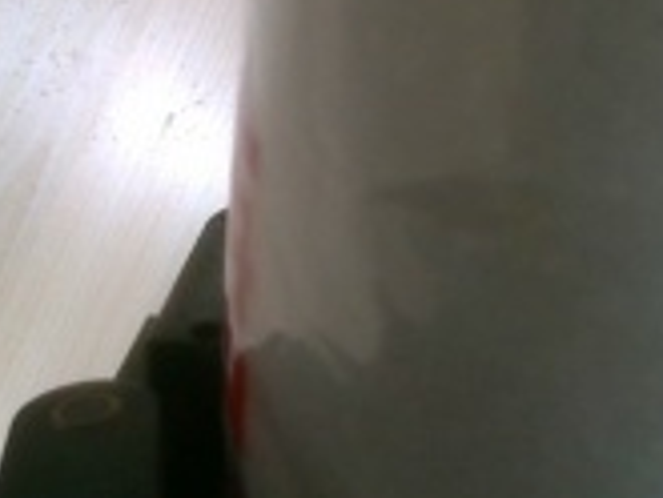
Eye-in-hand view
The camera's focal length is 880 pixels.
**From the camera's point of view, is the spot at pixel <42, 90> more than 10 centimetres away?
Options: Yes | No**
Yes

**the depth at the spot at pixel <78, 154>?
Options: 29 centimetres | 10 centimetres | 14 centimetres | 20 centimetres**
29 centimetres

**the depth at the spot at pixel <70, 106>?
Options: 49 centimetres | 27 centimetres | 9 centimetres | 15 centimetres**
27 centimetres

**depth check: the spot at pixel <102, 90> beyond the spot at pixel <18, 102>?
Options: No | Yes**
Yes

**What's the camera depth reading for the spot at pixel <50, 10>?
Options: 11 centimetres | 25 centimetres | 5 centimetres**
25 centimetres

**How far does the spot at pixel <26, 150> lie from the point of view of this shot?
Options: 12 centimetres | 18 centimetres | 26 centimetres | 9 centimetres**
26 centimetres

